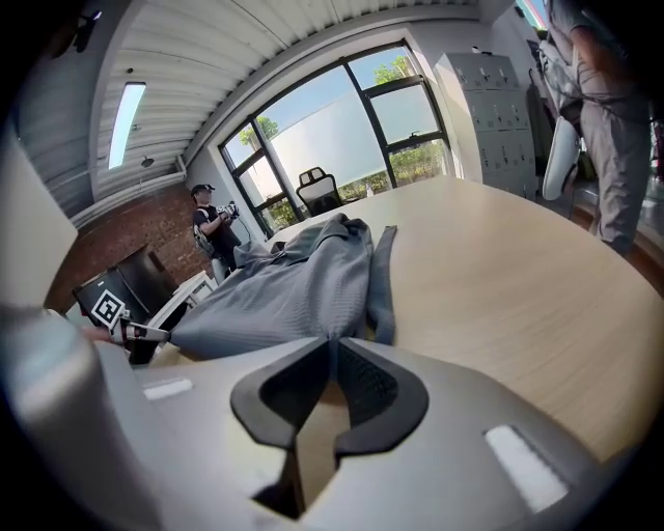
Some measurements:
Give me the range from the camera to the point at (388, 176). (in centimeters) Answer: Roughly 204.5 cm.
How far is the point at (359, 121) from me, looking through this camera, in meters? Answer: Roughly 1.739 m.
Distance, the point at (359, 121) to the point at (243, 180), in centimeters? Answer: Roughly 227.7 cm.
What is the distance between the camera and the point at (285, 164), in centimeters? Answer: Roughly 227.3 cm.
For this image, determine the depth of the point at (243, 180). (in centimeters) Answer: Roughly 254.1 cm.
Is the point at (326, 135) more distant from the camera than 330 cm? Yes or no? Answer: No.
